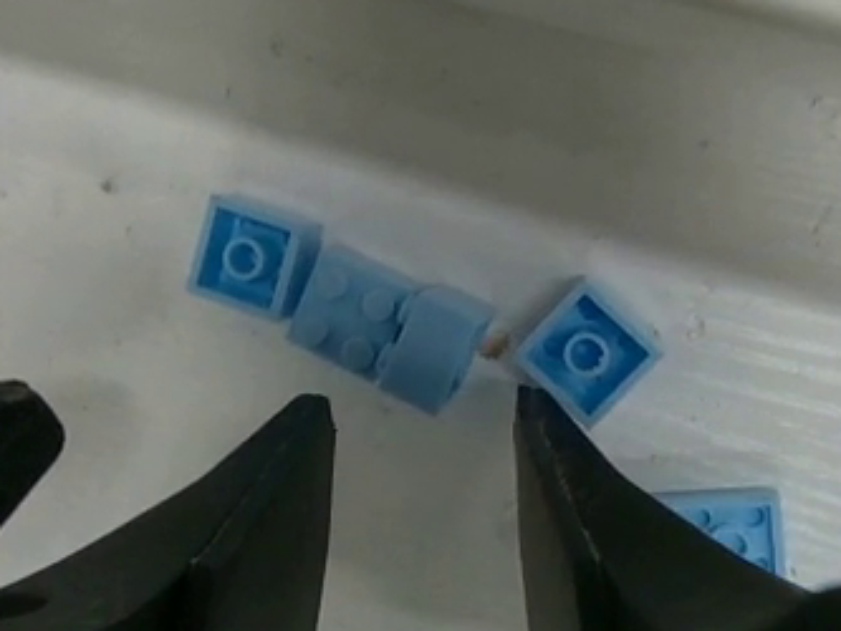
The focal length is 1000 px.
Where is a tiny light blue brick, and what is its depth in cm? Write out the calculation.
Location: (258, 248)
Opposite edges: (200, 239), (306, 274)
Span in the image = sqrt((306 - 200)**2 + (274 - 239)**2) = 112 px
Physical span ~ 1.7 cm
Depth = focal length * physical span / span in the image = 1000 * 1.7 / 112 = 15.2 cm
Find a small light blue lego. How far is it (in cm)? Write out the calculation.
Location: (589, 349)
Opposite edges: (548, 314), (627, 388)
Span in the image = sqrt((627 - 548)**2 + (388 - 314)**2) = 108 px
Physical span ~ 1.6 cm
Depth = focal length * physical span / span in the image = 1000 * 1.6 / 108 = 14.8 cm
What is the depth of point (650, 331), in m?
0.15
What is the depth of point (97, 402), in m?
0.17
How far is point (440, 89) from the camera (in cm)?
15.5
